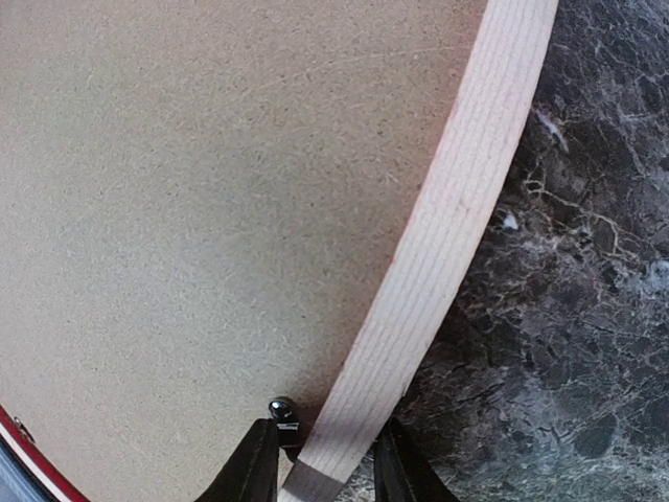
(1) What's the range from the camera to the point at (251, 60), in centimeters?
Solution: Approximately 9.6 centimeters.
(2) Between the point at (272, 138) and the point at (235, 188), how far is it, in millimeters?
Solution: Approximately 18 millimeters.
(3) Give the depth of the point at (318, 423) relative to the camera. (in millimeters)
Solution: About 85 millimeters from the camera.
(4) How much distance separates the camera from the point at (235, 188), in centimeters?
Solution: I'd estimate 10.1 centimeters.
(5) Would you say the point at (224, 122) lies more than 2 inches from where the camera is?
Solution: Yep.
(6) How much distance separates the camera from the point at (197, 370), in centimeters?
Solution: Roughly 11.1 centimeters.
